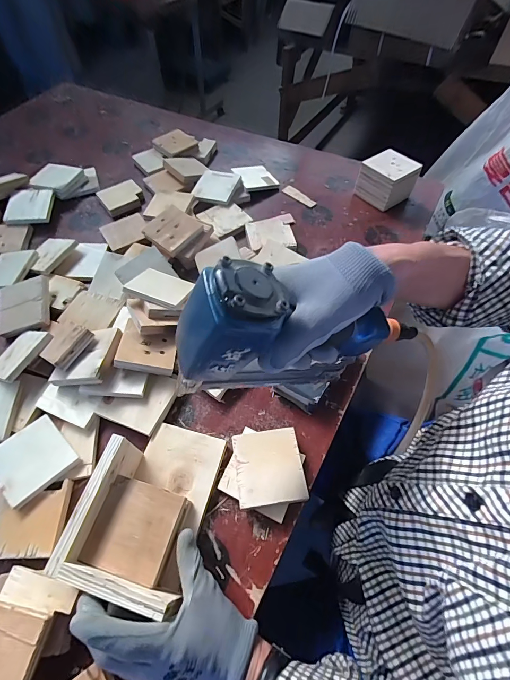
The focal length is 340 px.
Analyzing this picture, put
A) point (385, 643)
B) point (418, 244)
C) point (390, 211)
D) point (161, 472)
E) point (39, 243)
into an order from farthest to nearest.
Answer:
point (390, 211), point (39, 243), point (161, 472), point (385, 643), point (418, 244)

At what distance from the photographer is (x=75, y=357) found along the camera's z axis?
488mm

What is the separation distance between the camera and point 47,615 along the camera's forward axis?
339 mm

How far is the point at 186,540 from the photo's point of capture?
0.361 metres

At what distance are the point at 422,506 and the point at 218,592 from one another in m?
0.221

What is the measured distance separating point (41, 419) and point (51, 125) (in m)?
0.853

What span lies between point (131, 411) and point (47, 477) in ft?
0.418

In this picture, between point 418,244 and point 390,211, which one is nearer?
point 418,244

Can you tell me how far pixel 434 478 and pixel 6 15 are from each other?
2.001 m

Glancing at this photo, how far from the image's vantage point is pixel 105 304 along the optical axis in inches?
23.12

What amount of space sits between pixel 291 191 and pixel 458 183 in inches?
26.25

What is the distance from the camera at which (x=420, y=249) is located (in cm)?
29.7

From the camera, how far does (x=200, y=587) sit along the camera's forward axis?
340 mm

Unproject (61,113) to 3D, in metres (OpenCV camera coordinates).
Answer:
(-0.535, -0.625, 0.940)

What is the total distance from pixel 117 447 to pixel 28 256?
450 mm

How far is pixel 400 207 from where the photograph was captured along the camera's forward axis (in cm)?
77.1

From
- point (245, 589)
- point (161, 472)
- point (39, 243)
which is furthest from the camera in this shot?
point (39, 243)

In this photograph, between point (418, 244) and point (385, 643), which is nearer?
point (418, 244)

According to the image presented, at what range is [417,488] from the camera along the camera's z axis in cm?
30.2

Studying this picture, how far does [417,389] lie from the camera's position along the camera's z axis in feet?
2.624

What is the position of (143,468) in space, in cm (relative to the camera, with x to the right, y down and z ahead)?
(-14.7, 16.9, 44.4)

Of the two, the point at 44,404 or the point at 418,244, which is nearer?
the point at 418,244

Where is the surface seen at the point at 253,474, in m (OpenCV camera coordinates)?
(-0.002, 0.170, 0.430)
